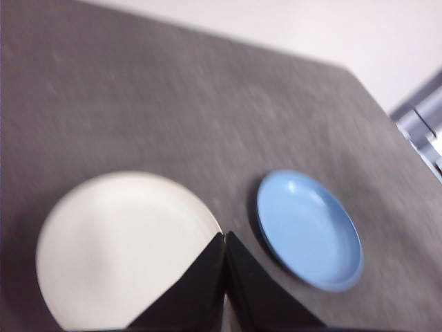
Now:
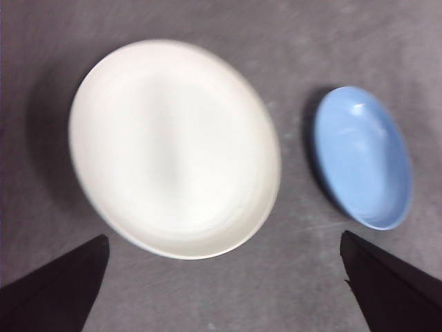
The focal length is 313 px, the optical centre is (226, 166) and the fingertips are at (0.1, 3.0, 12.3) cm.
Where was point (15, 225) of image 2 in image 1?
out of view
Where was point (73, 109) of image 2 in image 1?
[38, 249]
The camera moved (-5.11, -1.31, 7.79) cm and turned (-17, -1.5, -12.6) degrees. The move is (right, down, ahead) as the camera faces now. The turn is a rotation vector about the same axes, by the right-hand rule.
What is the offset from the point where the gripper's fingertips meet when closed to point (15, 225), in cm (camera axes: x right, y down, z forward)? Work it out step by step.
Match in image 1: out of view, so can't triangulate
Estimated depth ≈ 21.7 cm
Right of the camera = (x − centre x) × depth / focal length = (15 − 226) × 21.7 / 313 = -14.6 cm
Down from the camera = (y − centre y) × depth / focal length = (225 − 166) × 21.7 / 313 = 4.1 cm
From the fingertips = (right, down, depth) − fingertips = (-14.6, 4.1, 21.7) − (0.1, 3.0, 12.3) = (-14.7, 1.1, 9.4) cm
If I closed now, would that point be between the fingertips? no
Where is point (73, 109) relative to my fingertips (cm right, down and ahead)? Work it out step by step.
Match in image 1: (38, 249)
Lens distortion: too large to triangulate
Estimated depth ≈ 23.4 cm
Right of the camera ≈ -11.3 cm
Down from the camera ≈ -4.2 cm
From the fingertips = (right, down, depth) − fingertips = (-11.3, -4.2, 23.4) − (0.1, 3.0, 12.3) = (-11.4, -7.2, 11.1) cm
If I closed now, would that point be between the fingertips? no
